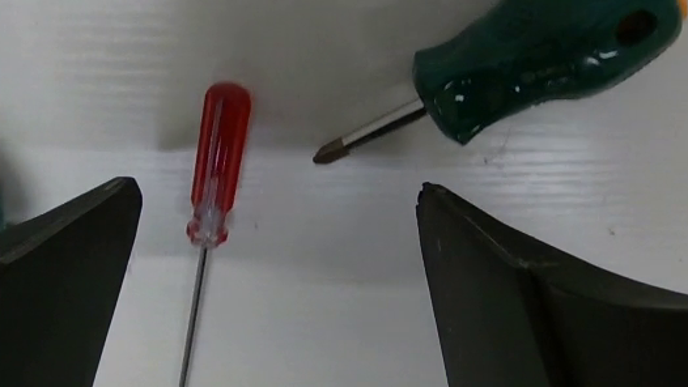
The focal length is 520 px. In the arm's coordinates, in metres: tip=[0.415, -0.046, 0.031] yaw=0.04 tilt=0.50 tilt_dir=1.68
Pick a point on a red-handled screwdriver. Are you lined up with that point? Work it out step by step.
Red-handled screwdriver: pixel (225, 117)
Spot straight below the gripper: (277, 171)
Error right in the picture ~ -0.015 m
Error up in the picture ~ 0.020 m
Picture right, in the arm's axes = (cos(yaw), sin(yaw)) = (cos(0.04), sin(0.04)) = (0.999, 0.040)
Picture up, in the arm's axes = (-sin(yaw), cos(yaw)) = (-0.040, 0.999)
Move = error right * picture right + error up * picture up = -0.015 * (0.999, 0.040) + 0.020 * (-0.040, 0.999) = (-0.016, 0.019) m
Goal = tip + move = (0.415, -0.046) + (-0.016, 0.019) = (0.399, -0.027) m
Distance to move = sqrt((-0.016)**2 + 0.019**2) = 0.025 m
Lined up (within 0.02 m)? 0.025 >= 0.02, so no
